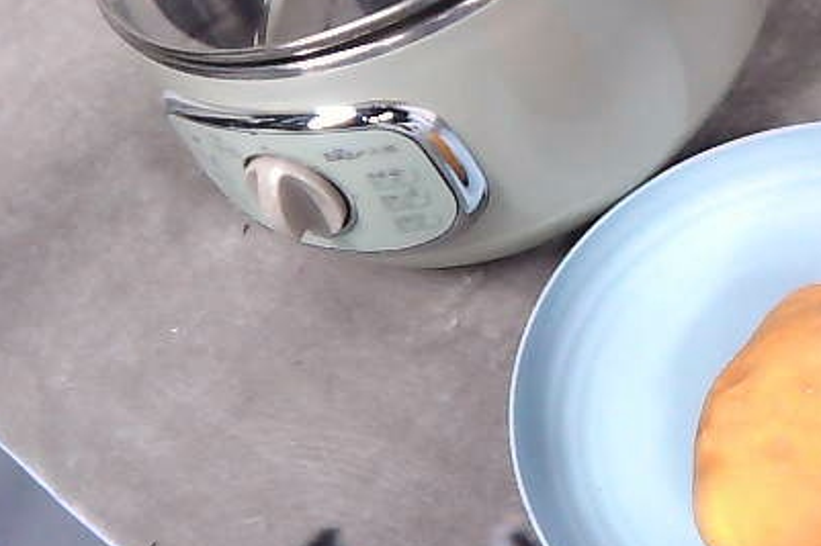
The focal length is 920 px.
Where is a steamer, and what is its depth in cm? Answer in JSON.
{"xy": [570, 68], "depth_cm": 28.8}
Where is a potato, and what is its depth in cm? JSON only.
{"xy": [819, 432], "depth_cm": 24.9}
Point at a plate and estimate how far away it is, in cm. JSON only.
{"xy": [613, 377], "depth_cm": 33.5}
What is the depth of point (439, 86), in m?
0.279
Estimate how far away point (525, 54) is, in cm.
27.8
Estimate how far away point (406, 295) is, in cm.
39.2
